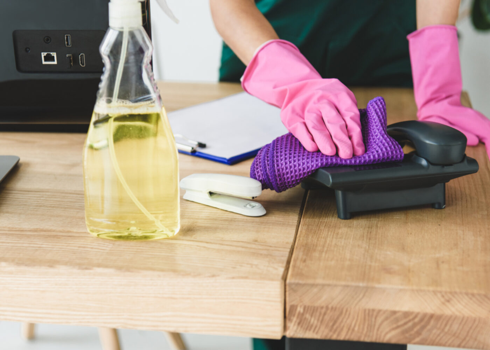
**how long the black electronic device at <400, 175> in real life
(in centimetres) Number only.**
19.9

**How far is the purple microfiber cloth at <302, 161> away from the black electronic device at <400, 175> in centimetres? Number only.**
11.7

**Estimate how far from the lens the black electronic device at <400, 175> is. (in centimetres) Number only.**
86.2

**Identify whichever of the clipboard and the purple microfiber cloth lies farther from the camera.**
clipboard

**The white stapler width in centimetres? Number only.**
4.1

